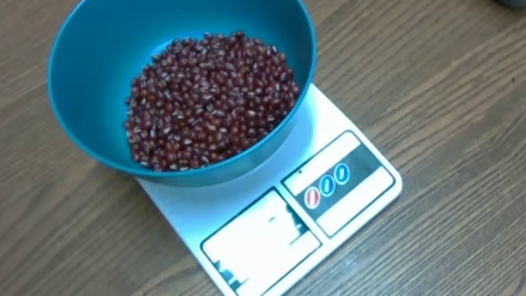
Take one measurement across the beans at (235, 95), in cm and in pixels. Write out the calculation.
Actual size ≈ 12.5 cm
Endpoints: (128, 115), (297, 84)
Size in the image = √((297 - 128)² + (115 - 84)²) = 172 px
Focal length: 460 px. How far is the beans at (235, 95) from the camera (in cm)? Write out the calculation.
Depth = focal length · actual size / size in the image = 460 · 12.5 / 172 = 33.4 cm
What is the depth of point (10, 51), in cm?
41.7
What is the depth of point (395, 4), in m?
0.43
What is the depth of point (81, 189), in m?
0.36
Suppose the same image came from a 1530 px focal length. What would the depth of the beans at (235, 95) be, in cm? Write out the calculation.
Depth = focal length · actual size / size in the image = 1530 · 12.5 / 172 = 111.2 cm
